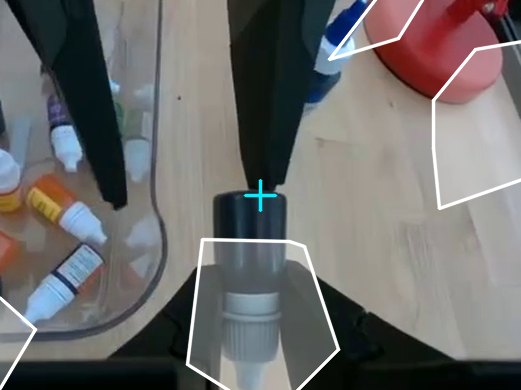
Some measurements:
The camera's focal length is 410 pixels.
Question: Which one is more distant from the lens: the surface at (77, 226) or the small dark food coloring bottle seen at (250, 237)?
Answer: the surface at (77, 226)

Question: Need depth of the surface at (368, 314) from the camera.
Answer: 7.7 cm

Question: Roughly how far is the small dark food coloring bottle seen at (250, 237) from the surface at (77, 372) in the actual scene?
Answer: 7.4 cm

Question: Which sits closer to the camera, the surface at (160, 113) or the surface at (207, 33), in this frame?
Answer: the surface at (160, 113)

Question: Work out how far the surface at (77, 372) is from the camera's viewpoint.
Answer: 3.2 cm

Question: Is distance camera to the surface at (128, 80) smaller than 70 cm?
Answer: yes

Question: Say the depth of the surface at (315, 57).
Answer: 11.4 cm

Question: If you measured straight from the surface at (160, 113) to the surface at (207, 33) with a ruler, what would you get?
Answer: 9.8 cm

